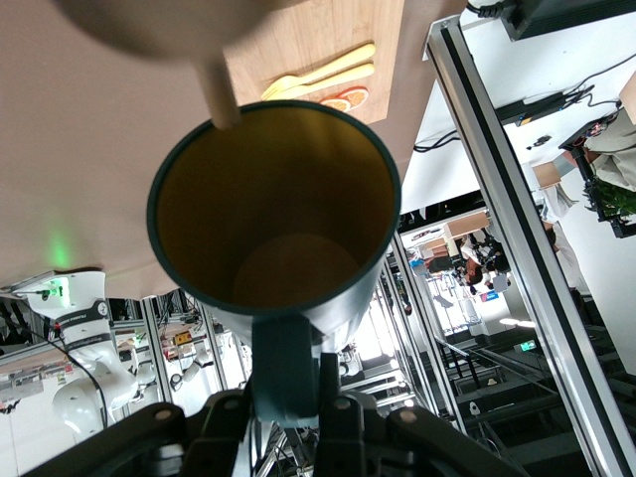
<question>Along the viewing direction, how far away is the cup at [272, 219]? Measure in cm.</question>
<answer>Close to 19.5 cm.</answer>
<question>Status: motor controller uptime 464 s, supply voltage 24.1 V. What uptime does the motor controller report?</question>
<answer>464 s</answer>
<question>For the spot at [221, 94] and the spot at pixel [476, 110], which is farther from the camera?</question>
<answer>the spot at pixel [476, 110]</answer>
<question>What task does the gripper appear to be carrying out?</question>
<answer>Holding or moving a mug</answer>
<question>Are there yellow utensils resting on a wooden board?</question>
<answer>Yes, yellow utensils are lying on a wooden board.</answer>
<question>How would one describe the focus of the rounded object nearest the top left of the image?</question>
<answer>Blurred and out of focus</answer>
